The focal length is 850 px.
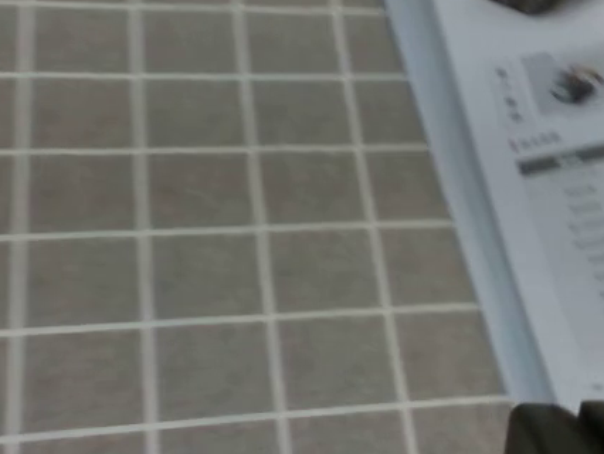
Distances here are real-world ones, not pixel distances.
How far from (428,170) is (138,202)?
0.13 m

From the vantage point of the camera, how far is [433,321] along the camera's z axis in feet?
1.18

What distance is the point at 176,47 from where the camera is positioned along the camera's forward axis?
40.0cm

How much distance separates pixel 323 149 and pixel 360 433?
0.421 feet

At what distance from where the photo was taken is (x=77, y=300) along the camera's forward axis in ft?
1.10

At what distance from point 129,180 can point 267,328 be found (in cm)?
8.7

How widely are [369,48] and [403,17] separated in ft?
0.07

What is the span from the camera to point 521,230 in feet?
1.17

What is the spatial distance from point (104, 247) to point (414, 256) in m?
0.13

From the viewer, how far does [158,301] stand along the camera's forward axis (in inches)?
13.47

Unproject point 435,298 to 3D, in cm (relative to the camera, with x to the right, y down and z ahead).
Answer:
(5.6, 3.0, 36.5)

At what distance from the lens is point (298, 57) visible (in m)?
0.41

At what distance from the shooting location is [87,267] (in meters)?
0.34

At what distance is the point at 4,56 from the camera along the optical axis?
1.247ft

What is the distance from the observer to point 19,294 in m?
0.33

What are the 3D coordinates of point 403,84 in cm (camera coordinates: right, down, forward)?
(4.8, -6.7, 41.3)

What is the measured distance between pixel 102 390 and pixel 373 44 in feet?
0.69

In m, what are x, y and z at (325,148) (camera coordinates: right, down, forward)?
(0.010, -0.036, 0.389)
